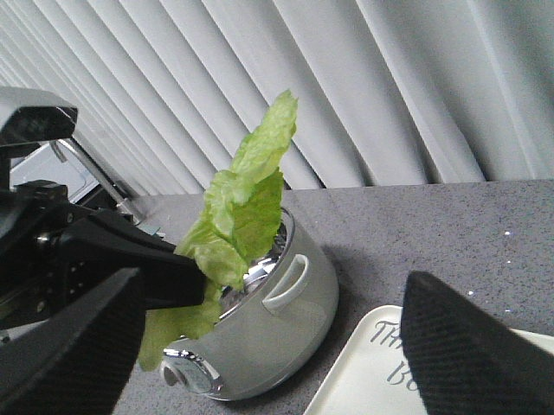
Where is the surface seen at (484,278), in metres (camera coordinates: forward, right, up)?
(0.489, 0.234, -0.096)

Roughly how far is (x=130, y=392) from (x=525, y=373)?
737mm

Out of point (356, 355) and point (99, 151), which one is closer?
point (356, 355)

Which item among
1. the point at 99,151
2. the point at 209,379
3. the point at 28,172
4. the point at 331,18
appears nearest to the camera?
the point at 209,379

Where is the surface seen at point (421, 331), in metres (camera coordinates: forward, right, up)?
(0.110, 0.037, -0.035)

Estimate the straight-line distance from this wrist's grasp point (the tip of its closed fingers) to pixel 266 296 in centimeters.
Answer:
35.8

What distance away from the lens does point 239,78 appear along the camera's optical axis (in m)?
0.824

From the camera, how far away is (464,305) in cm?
9.7

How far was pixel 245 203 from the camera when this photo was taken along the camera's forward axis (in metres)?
0.230

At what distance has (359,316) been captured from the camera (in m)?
0.544

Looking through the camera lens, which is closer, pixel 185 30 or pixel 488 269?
pixel 488 269

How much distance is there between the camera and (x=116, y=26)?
943 millimetres

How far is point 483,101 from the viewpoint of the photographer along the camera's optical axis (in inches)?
22.19

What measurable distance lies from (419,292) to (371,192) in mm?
678

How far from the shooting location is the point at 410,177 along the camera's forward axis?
72.0 centimetres

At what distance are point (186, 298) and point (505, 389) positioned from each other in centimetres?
18.0

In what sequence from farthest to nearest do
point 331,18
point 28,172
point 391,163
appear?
point 28,172 > point 391,163 > point 331,18

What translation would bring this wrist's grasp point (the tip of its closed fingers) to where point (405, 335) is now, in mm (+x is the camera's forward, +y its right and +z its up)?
(2, 36, -10)

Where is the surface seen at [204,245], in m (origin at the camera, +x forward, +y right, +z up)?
(0.235, -0.040, -0.028)

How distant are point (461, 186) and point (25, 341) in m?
0.660

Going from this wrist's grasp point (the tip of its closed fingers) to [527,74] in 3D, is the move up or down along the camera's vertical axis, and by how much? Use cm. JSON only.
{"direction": "up", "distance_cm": 16.3}

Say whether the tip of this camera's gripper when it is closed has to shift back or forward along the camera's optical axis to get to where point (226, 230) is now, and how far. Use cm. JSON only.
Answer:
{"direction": "forward", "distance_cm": 11.1}

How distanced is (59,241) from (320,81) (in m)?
0.532

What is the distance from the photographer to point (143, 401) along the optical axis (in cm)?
65.3

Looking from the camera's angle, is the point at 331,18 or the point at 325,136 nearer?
the point at 331,18

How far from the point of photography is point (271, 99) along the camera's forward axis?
782 mm

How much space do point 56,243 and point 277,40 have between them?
1.902 ft
